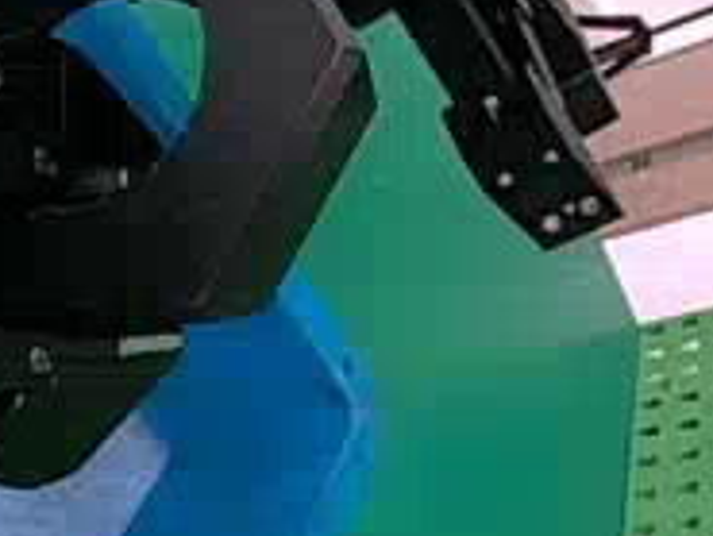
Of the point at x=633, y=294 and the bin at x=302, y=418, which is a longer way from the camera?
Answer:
point at x=633, y=294
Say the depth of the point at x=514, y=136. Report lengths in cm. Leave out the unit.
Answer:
20.9
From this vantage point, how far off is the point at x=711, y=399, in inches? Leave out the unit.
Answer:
37.8
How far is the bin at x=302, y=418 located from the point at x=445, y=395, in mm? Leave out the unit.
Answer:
304
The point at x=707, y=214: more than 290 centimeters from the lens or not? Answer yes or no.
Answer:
No.
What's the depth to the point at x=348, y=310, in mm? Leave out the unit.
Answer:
575
